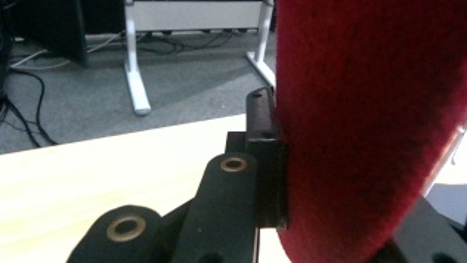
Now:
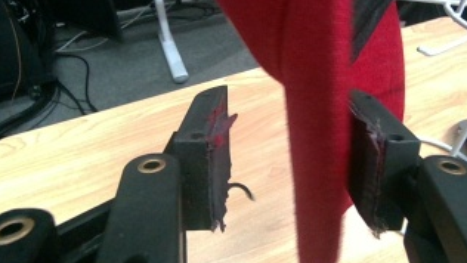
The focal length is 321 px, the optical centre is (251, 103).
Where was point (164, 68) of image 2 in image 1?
[126, 99]
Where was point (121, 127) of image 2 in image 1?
[91, 163]
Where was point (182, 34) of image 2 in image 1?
[148, 67]
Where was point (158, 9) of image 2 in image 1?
[129, 39]
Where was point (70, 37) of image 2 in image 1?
[28, 54]
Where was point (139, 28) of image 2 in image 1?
[104, 55]
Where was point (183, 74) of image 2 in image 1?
[146, 107]
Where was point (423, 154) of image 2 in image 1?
hidden
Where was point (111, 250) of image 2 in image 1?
on the gripper
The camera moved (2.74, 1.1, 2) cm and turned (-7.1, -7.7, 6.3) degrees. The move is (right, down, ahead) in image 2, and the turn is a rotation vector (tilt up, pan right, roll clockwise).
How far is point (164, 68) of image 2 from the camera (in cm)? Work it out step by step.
In image 1: (126, 99)
Lens distortion: small
Without the rotation = (126, 99) rotated by (7.1, 7.7, -6.3) degrees = (171, 71)
Parallax in x = 171 - 164 = 7 px, too small to triangulate
Depth ≈ 155.5 cm
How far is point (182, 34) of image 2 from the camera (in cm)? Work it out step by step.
In image 1: (148, 67)
Lens distortion: small
Without the rotation = (148, 67) rotated by (7.1, 7.7, -6.3) degrees = (187, 37)
Parallax in x = 187 - 182 = 5 px, too small to triangulate
Depth ≈ 178.7 cm
